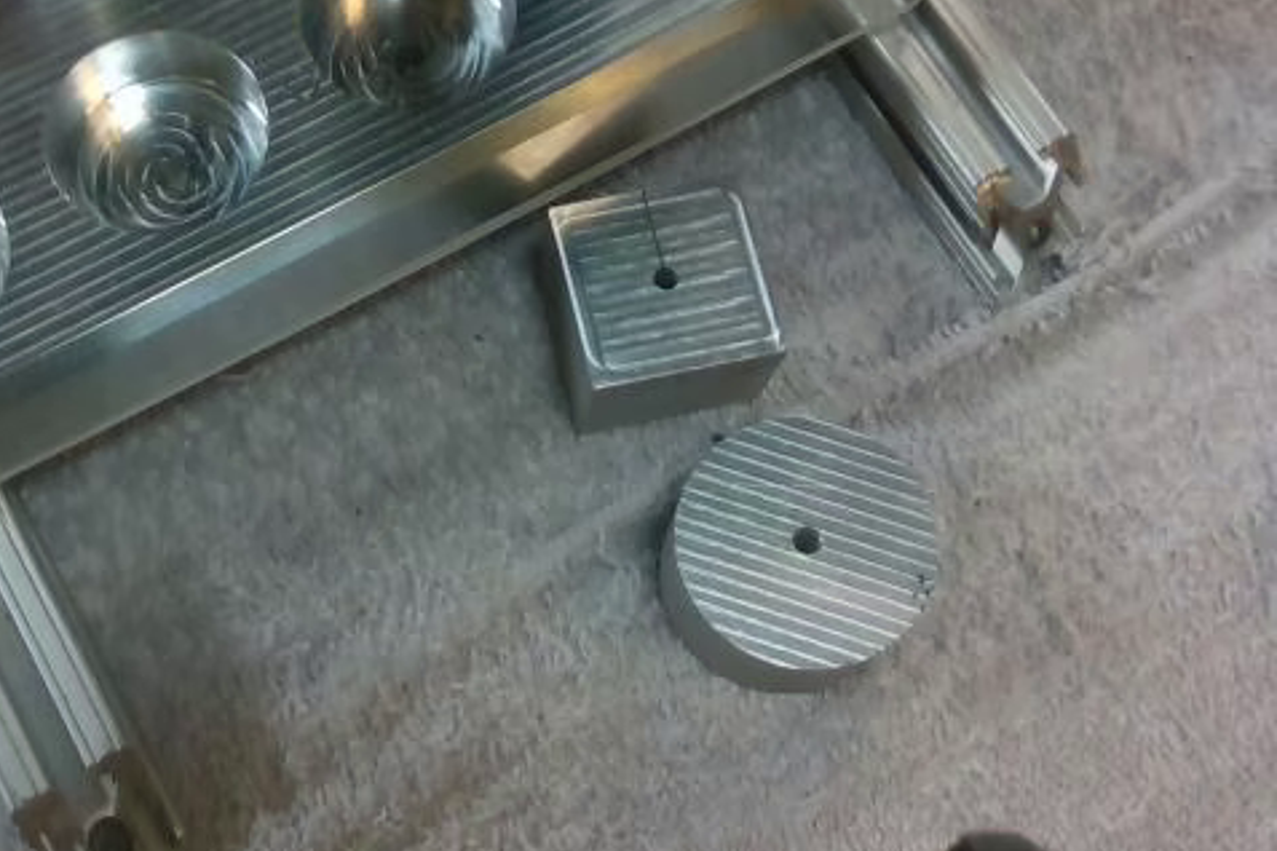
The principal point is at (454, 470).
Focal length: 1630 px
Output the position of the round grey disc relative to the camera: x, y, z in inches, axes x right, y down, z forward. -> 2.6, 0.5, 12.1
